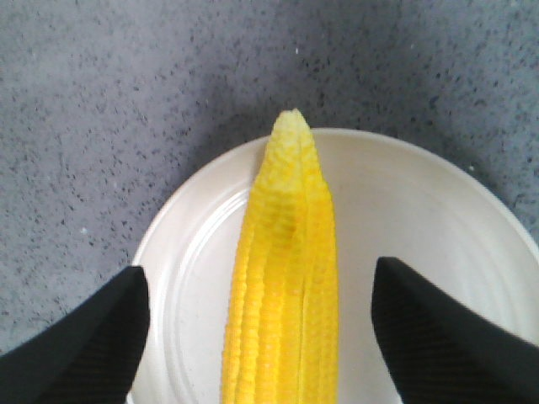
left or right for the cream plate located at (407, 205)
right
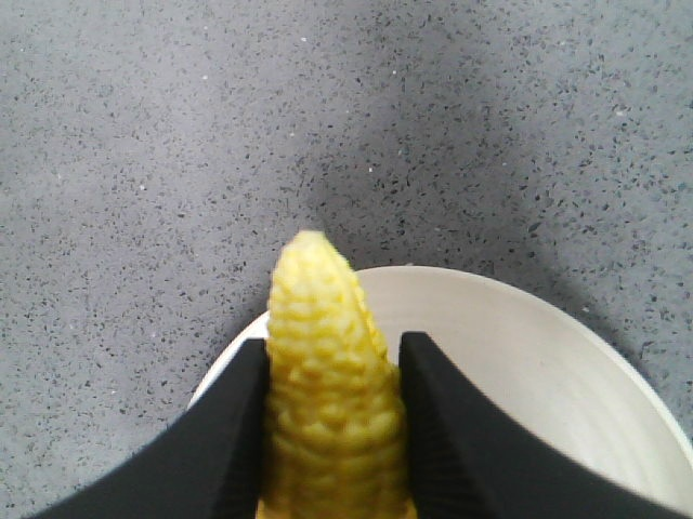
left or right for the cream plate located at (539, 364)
right
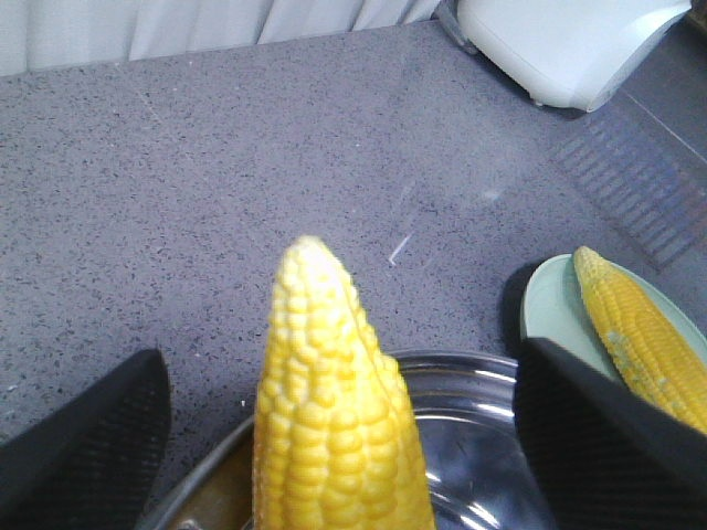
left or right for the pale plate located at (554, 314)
right
